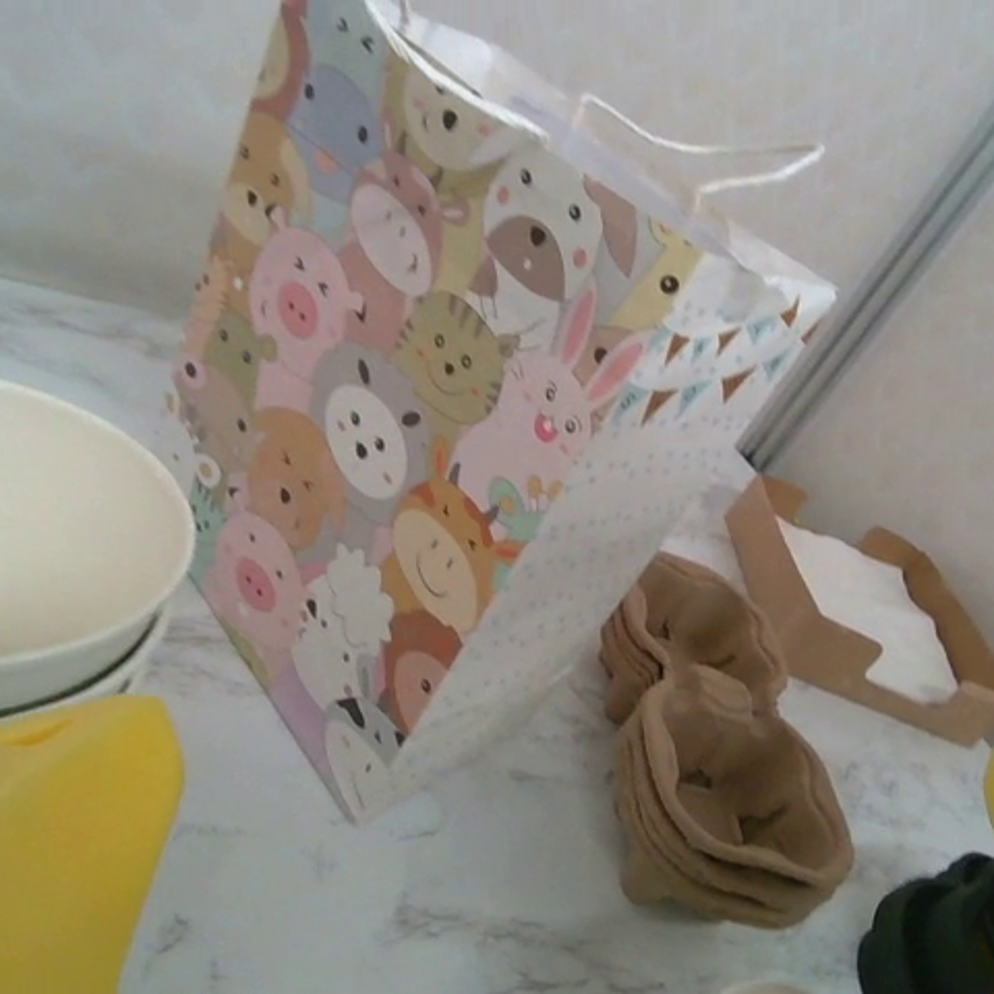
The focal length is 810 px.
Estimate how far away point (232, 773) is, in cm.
33.1
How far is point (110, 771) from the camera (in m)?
0.08
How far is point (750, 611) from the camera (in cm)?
50.3
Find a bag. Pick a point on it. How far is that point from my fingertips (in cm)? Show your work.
Where the fingertips would meet: at (585, 746), depth ≈ 9.5 cm
Bag: at (481, 346), depth ≈ 26.9 cm
Forward = object depth - fingertip depth = 26.9 - 9.5 = 17.4 cm
Right of the fingertips ≈ -3.3 cm
Down from the fingertips ≈ -7.8 cm
Total distance = √(forward² + right² + down²) = √(17.4² + (-3.3)² + (-7.8)²) = 19.4 cm
